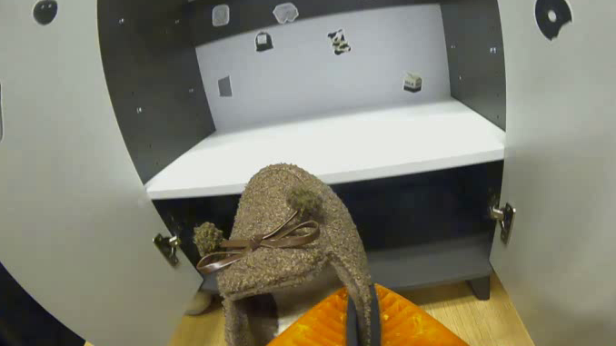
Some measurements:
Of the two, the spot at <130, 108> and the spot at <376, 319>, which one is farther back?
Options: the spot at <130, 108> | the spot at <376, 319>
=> the spot at <130, 108>
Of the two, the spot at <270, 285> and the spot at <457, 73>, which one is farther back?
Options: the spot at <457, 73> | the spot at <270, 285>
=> the spot at <457, 73>
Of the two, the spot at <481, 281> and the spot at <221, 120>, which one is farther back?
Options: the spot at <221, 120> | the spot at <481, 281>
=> the spot at <221, 120>
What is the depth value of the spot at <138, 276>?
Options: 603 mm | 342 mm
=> 342 mm
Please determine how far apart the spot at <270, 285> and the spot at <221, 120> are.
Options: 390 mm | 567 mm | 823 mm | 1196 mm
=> 567 mm
